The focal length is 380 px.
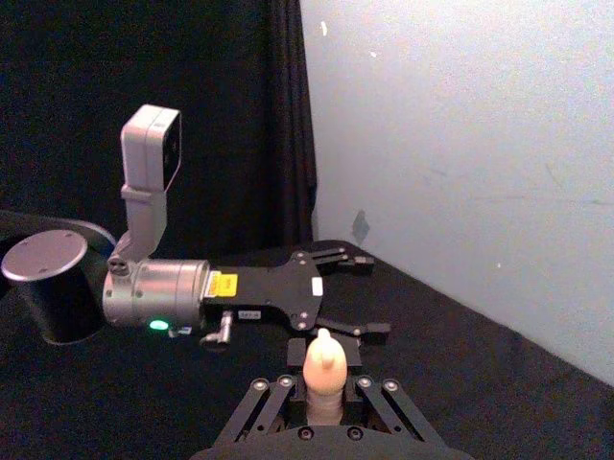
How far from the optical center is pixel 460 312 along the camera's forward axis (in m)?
0.520

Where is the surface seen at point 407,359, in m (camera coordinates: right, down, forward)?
(0.116, 0.147, 0.427)

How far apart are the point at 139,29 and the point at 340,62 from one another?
1.404 feet

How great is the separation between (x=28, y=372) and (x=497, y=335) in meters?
0.551

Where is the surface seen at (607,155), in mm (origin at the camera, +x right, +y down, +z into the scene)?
(286, -70, 353)

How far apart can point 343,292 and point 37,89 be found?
2.345ft

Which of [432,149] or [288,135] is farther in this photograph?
[288,135]

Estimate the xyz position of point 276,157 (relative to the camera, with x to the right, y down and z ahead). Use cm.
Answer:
(-7.0, -18.1, 94.0)

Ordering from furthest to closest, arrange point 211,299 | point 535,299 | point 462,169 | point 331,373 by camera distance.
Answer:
point 462,169 → point 535,299 → point 211,299 → point 331,373

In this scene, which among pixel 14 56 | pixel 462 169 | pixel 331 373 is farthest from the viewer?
pixel 14 56

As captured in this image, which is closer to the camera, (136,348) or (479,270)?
(136,348)

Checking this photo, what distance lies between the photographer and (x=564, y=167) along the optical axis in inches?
15.36

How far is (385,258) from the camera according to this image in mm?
723

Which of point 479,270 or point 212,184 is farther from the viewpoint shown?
point 212,184

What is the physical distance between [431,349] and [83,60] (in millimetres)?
833

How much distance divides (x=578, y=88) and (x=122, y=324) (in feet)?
1.545

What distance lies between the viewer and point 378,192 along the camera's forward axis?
27.88 inches

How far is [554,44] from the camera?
380 millimetres

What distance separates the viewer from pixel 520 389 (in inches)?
14.63

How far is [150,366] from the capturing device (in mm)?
428

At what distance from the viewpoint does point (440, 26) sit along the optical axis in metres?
0.508

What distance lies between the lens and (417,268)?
639 millimetres

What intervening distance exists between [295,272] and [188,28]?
733 mm
